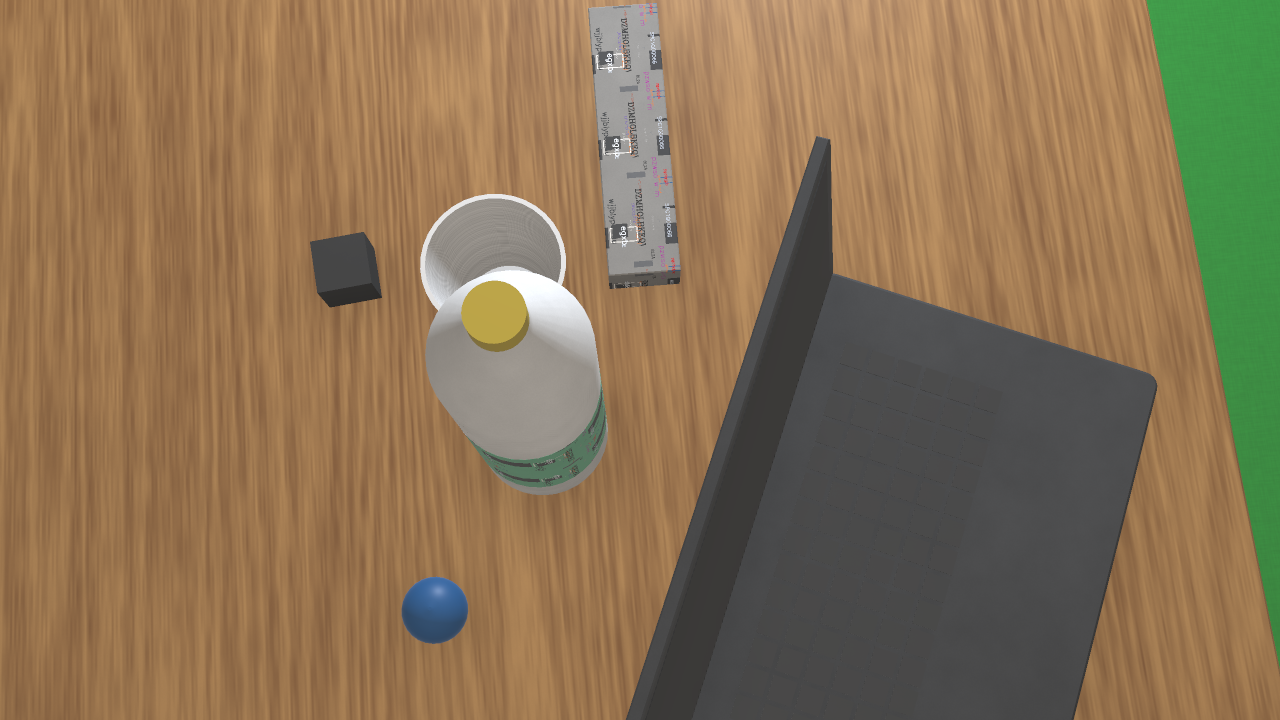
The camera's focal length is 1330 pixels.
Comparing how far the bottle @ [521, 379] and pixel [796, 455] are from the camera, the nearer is the bottle @ [521, 379].
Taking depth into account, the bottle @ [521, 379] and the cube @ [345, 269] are 12in apart.
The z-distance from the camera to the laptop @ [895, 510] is 35in.
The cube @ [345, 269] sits 35in from the camera.
